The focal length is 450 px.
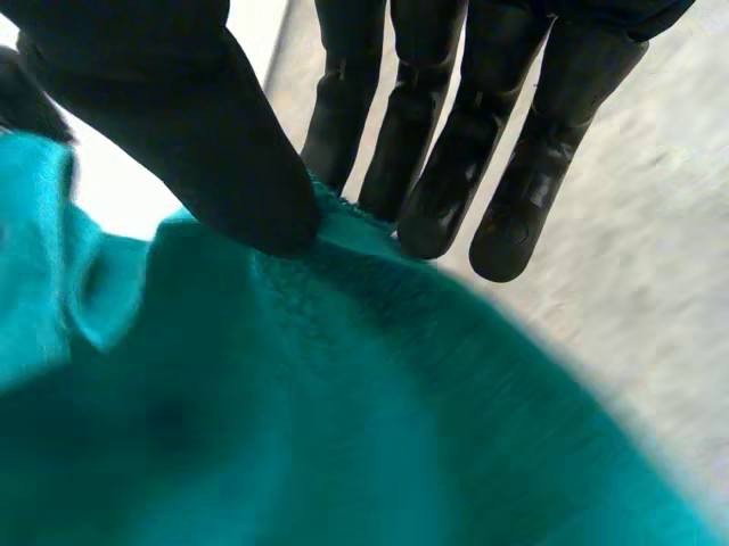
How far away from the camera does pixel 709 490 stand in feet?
1.580

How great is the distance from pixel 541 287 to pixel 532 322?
49mm

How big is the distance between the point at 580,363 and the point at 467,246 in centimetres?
22.3

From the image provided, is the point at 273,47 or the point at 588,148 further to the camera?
the point at 273,47

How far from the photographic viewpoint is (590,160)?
1.967ft

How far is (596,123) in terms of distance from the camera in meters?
0.603

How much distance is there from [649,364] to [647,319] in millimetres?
54

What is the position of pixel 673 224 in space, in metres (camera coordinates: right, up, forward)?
(0.378, 0.054, 0.537)

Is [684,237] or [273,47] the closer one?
[684,237]

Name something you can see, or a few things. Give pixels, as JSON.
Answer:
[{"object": "towel", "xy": [319, 421]}]

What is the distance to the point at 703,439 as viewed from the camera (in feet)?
1.610

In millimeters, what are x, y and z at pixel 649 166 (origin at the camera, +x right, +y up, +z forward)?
(365, 130, 561)

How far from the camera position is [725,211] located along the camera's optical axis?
0.512 m

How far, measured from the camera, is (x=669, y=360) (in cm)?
51.8

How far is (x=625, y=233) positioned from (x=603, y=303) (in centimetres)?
9.2

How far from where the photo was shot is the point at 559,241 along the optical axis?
1.982 ft

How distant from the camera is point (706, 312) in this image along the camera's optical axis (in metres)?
0.506
